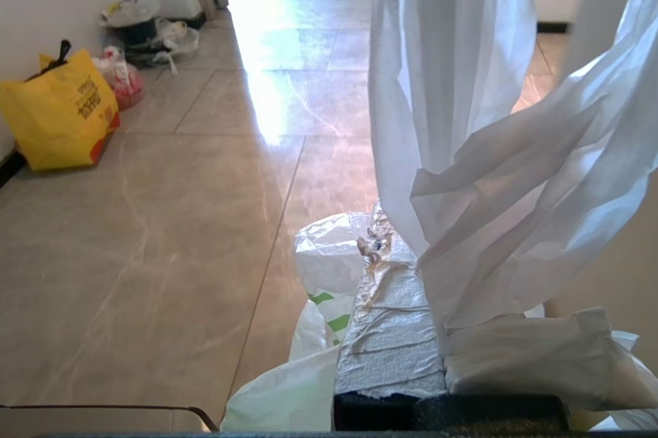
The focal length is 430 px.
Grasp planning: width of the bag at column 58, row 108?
28.1 cm
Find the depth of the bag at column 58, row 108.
108.6 cm
